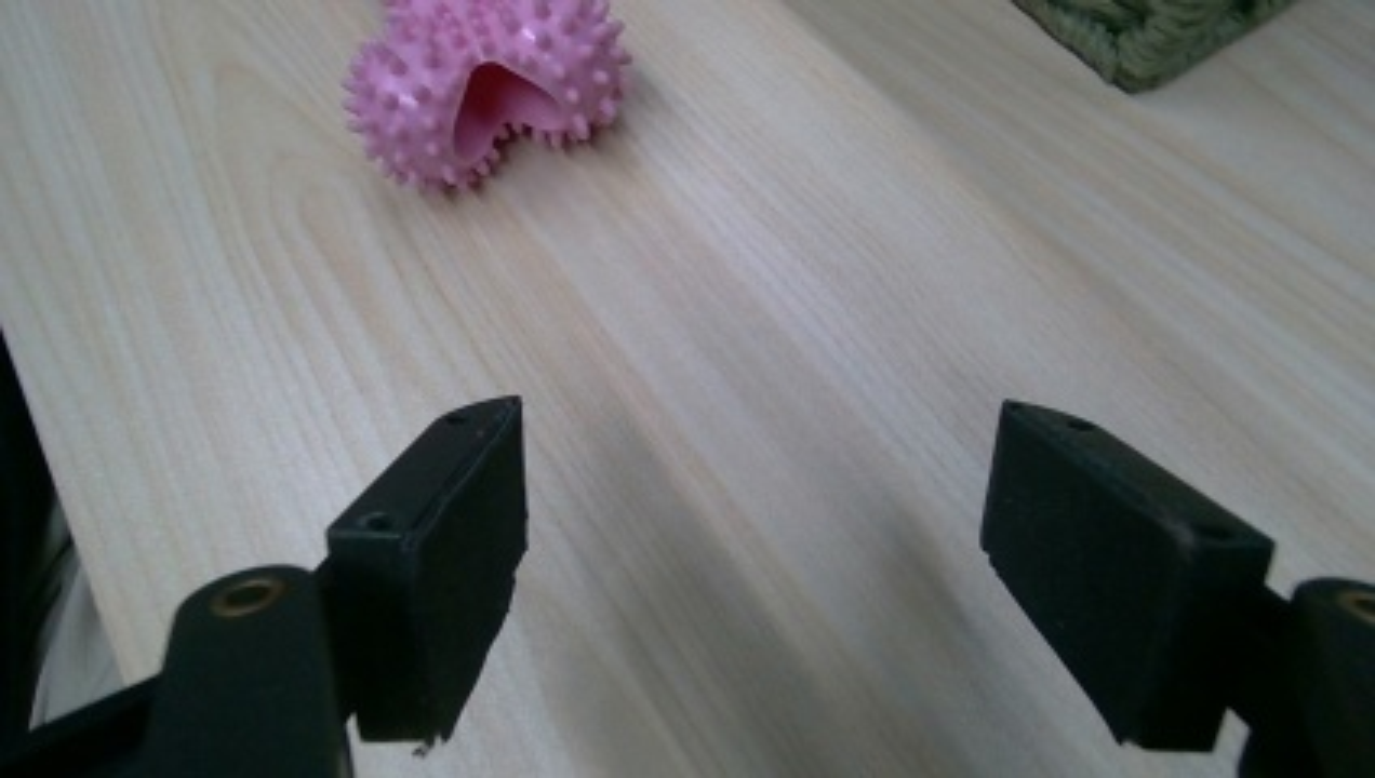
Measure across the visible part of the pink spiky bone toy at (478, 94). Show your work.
Physical span: about 5.4 cm
Edges: (348, 94), (621, 94)
Apparent span = 621 - 348 = 273 px
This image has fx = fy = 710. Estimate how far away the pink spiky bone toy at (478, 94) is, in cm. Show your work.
Depth = focal length * physical span / apparent span = 710 * 5.4 / 273 = 14.0 cm
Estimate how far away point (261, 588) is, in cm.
6.3
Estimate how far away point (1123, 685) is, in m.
0.070
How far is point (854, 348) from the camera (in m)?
0.137
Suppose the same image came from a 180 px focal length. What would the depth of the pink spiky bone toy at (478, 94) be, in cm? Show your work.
Depth = focal length * physical span / apparent span = 180 * 5.4 / 273 = 3.6 cm
